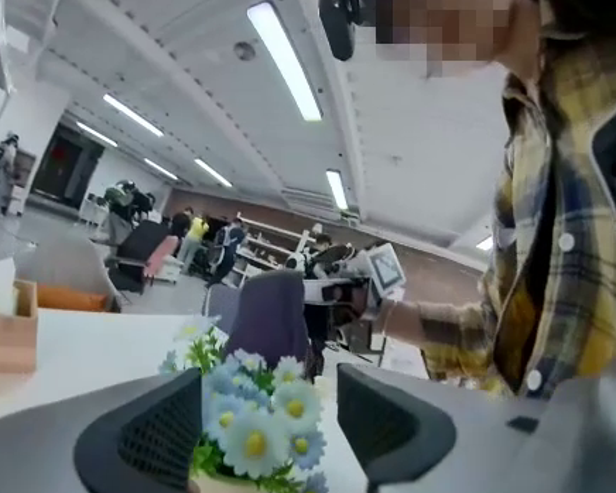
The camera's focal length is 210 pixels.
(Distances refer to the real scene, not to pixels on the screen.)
- What's the as-the-crow-flies distance from the point at <67, 304> to the point at <380, 312>?
- 110.1 cm.
- Need to know if the point at <373, 85> is further from the camera than the point at <67, 304>. (Y/N)
- Y.
- So how far is the point at <368, 253> from the point at <74, 277>?
- 113.4 cm.
